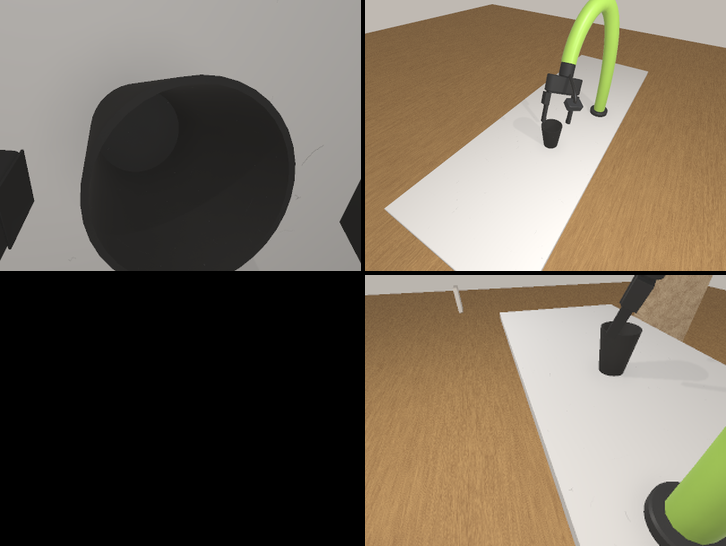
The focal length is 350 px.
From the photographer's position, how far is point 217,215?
17.4cm

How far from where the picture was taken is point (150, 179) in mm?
221

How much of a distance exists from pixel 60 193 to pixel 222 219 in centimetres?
11.1

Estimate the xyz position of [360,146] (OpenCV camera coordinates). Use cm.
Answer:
(14.7, 1.0, 29.5)

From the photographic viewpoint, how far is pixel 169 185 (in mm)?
211

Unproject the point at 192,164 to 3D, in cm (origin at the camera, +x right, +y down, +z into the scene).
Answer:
(0.7, 1.8, 21.1)

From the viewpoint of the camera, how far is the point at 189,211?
0.608ft

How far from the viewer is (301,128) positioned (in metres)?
0.27

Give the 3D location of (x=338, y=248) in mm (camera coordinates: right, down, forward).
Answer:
(141, 102, 317)

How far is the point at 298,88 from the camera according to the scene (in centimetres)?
26.2

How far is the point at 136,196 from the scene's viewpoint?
0.651 feet

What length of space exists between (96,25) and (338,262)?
0.949ft

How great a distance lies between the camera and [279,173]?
15.0cm

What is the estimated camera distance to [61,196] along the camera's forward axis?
221 millimetres
